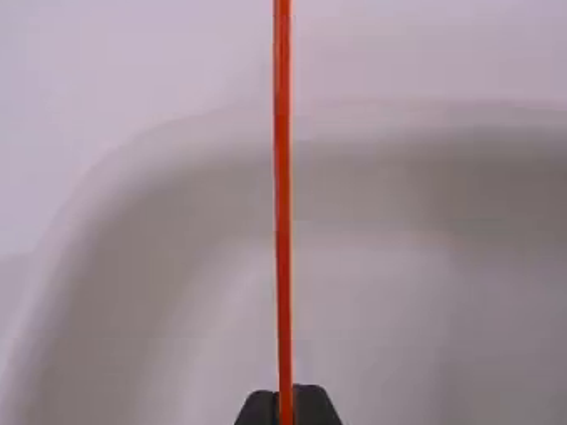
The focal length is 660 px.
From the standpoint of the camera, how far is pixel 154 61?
208 mm

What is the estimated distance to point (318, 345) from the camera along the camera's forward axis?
0.16 meters

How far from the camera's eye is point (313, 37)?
0.19 m

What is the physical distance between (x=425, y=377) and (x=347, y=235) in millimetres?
38

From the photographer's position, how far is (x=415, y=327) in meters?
0.15

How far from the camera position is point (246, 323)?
0.17 meters

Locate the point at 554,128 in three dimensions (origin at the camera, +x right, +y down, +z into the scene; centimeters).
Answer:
(5.1, -1.6, 12.3)

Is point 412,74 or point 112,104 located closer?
point 412,74

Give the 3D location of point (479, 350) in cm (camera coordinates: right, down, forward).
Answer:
(4.4, 3.1, 14.8)

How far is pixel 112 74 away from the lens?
8.35 inches

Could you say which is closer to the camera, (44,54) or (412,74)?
(412,74)

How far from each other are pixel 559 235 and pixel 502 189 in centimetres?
1.8

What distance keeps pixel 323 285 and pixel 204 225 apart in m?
0.03

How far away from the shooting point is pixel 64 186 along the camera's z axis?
0.672 ft

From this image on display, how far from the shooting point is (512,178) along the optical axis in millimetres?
134

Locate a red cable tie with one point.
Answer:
[283, 77]

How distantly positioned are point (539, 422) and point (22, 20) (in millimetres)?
210

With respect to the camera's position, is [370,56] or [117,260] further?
[370,56]
